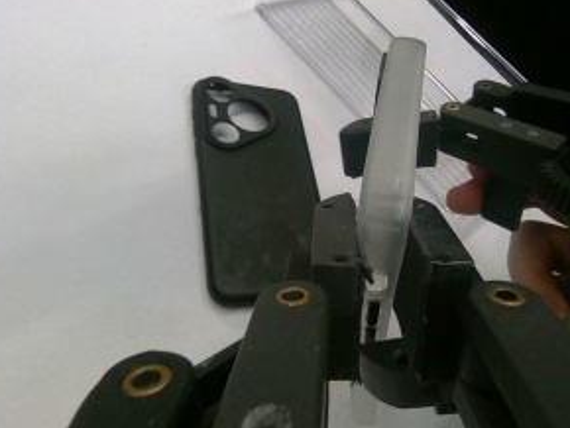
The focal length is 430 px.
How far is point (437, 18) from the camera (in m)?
0.486
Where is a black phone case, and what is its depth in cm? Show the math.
Position in the image: (256, 181)
Opposite edges: (201, 193), (315, 183)
Size in pixels = √((315 - 201)² + (193 - 183)²) = 114 px
Real size ≈ 7.4 cm
Depth = focal length × real size / size in pixels = 430 × 7.4 / 114 = 27.9 cm
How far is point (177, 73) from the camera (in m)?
0.301
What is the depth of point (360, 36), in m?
0.410
